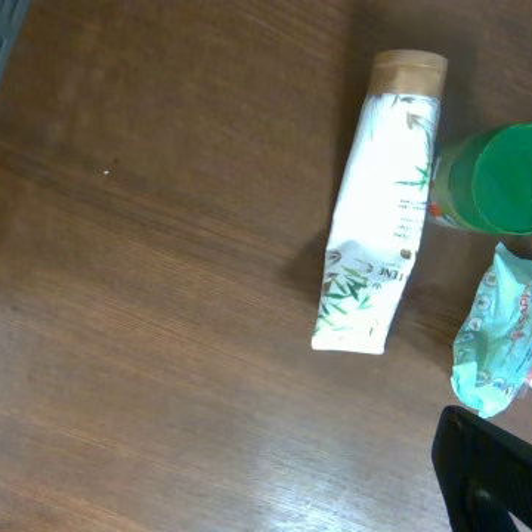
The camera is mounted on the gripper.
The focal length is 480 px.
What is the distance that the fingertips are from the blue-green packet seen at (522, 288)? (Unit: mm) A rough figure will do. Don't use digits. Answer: three hundred thirty-two millimetres
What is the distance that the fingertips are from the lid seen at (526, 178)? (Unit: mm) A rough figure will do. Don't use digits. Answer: two hundred eighty-one millimetres
